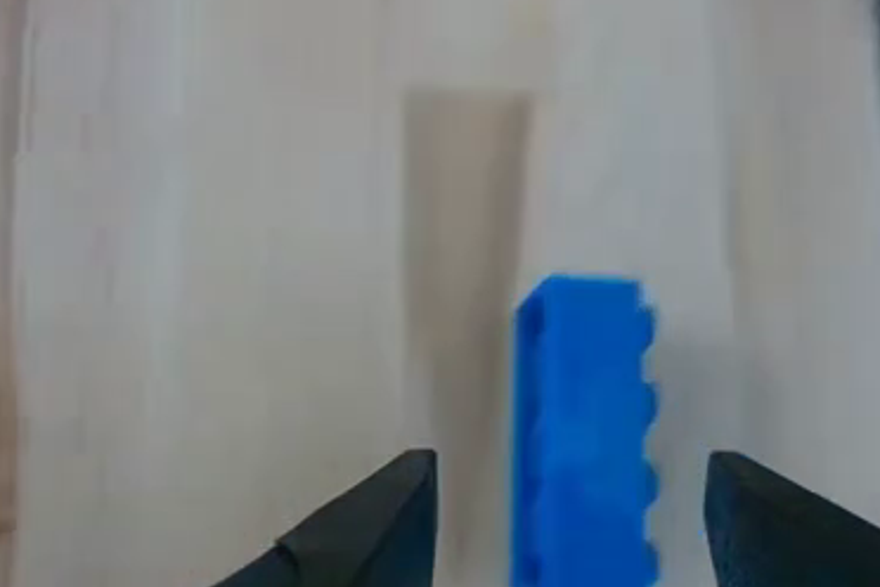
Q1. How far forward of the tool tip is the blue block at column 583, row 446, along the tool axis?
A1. about 4 cm

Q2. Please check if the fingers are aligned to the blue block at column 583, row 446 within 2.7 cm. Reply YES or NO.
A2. YES

